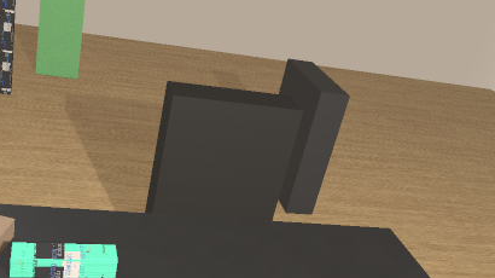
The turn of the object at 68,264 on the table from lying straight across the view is 17 degrees.
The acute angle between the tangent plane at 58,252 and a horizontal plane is 1 degree.
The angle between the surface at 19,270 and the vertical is 0 degrees.
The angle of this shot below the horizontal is 22 degrees.
